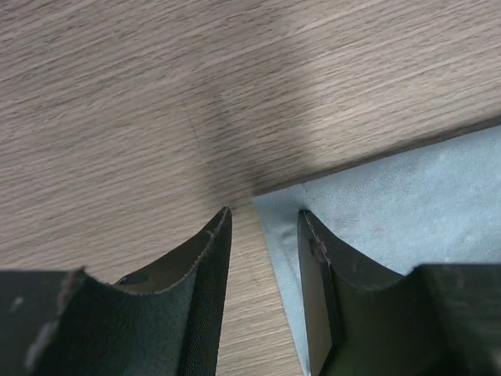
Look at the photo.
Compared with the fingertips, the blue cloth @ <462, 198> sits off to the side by 9 centimeters right.
